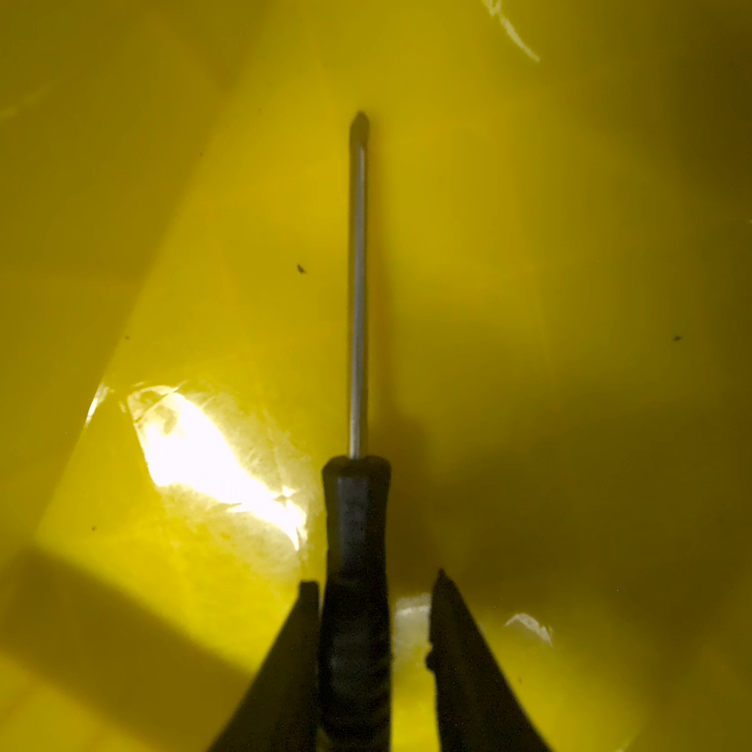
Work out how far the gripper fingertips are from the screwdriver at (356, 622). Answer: My estimate: 1.5 centimetres.
